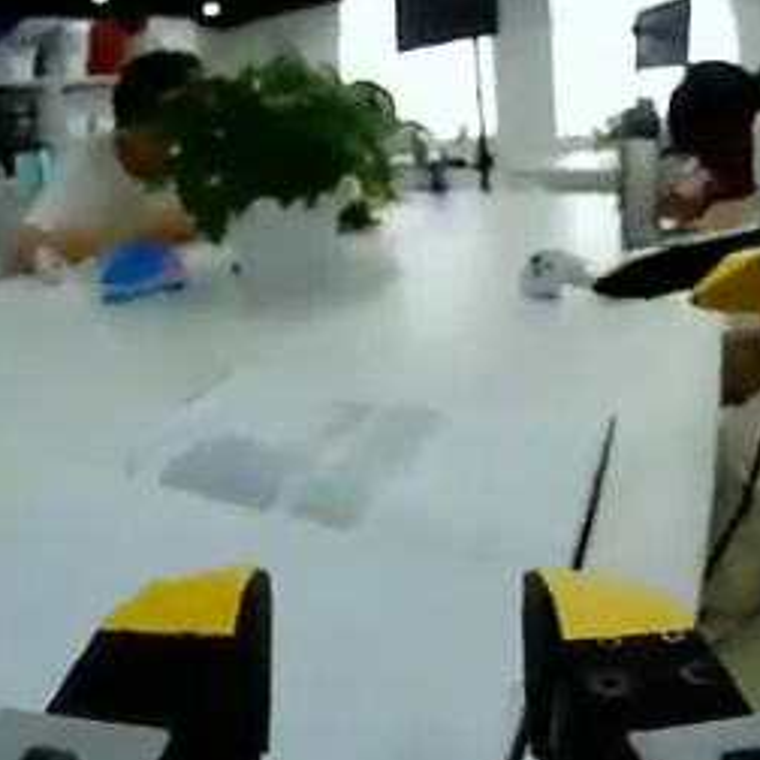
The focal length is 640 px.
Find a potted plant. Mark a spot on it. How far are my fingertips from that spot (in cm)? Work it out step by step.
Where the fingertips would meet: at (373, 554), depth: about 12.4 cm
Potted plant: at (272, 143), depth: about 73.4 cm
Forward = object depth - fingertip depth = 73.4 - 12.4 = 61.0 cm
Right of the fingertips: about -13.1 cm
Down from the fingertips: about -24.6 cm
Straight-line distance = sqrt(forward^2 + right^2 + down^2) = sqrt(61.0^2 + (-13.1)^2 + (-24.6)^2) = 67.1 cm
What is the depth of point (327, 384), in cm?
50.7
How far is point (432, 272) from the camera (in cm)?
91.5
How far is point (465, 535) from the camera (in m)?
0.295
